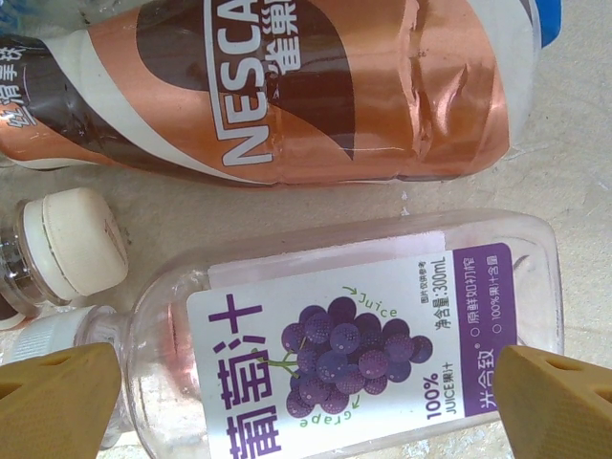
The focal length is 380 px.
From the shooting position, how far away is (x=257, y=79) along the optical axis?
8.2 centimetres

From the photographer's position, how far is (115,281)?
11.2cm

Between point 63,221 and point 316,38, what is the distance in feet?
0.269

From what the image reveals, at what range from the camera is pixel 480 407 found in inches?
4.24

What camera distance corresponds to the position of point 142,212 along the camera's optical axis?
0.134m

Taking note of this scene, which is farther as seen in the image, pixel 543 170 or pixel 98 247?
pixel 543 170

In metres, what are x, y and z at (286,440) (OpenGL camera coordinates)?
(-0.005, -0.058, -0.101)

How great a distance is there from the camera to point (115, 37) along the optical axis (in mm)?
88

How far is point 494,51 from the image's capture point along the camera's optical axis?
8.2 centimetres

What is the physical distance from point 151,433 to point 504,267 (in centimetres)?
10.9

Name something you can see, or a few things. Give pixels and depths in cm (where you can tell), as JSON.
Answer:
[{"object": "crushed brown-orange bottle", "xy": [316, 86], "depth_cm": 8.3}, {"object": "clear grape juice bottle", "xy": [354, 354]}]

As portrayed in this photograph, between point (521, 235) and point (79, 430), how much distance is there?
12.3 cm

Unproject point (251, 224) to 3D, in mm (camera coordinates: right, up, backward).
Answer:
(-19, 1, -141)

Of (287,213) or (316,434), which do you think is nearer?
(316,434)

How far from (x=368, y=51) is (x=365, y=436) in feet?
0.325

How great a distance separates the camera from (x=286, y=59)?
8.1 centimetres

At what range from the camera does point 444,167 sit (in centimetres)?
9.9

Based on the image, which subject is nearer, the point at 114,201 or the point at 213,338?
the point at 213,338
